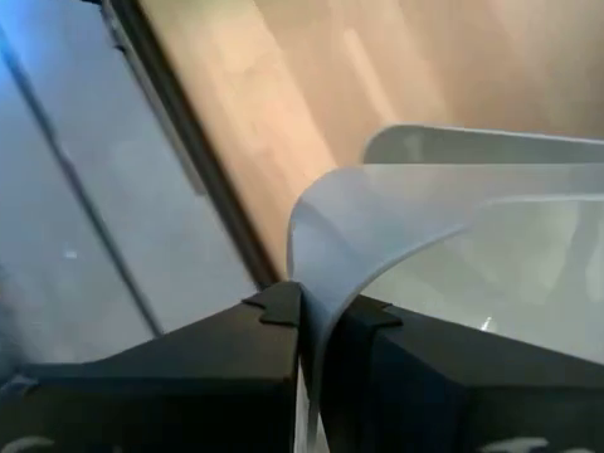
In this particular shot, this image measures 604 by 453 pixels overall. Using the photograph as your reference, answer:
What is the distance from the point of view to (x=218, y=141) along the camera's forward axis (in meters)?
0.399

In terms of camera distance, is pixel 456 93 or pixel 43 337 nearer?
pixel 456 93

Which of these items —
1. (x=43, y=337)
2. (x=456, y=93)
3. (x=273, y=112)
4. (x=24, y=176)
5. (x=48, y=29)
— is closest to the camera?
(x=456, y=93)

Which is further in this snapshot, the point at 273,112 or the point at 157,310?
the point at 157,310

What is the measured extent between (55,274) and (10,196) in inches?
16.26

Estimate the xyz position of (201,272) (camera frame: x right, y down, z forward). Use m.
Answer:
(-0.350, 0.160, 1.397)

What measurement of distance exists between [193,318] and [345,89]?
129.9 centimetres

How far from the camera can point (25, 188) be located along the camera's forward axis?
167.4 cm

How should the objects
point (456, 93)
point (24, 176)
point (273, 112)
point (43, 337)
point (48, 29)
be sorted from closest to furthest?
point (456, 93) < point (273, 112) < point (48, 29) < point (24, 176) < point (43, 337)

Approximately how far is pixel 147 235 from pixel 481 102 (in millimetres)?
1356

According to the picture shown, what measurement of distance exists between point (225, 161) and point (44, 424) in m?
0.377

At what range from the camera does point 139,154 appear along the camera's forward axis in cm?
138.0

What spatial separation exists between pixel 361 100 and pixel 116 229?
4.627ft

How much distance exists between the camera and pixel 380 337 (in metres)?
0.066

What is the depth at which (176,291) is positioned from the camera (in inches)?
57.94

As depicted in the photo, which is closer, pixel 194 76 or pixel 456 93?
pixel 456 93

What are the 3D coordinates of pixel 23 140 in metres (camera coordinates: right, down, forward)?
(-1.167, -0.362, 1.602)

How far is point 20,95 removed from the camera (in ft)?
5.039

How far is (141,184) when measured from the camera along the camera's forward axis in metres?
1.408

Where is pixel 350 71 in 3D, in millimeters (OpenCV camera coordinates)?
(39, -126, 336)

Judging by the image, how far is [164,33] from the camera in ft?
1.278

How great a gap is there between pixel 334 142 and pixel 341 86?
4.7 centimetres

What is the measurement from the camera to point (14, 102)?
1.562 metres
